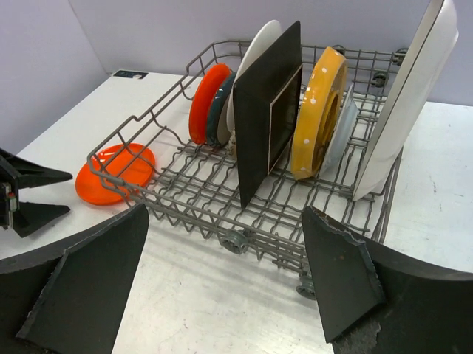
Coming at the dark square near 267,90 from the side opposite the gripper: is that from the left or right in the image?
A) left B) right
B)

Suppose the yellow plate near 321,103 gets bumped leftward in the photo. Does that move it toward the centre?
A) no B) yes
B)

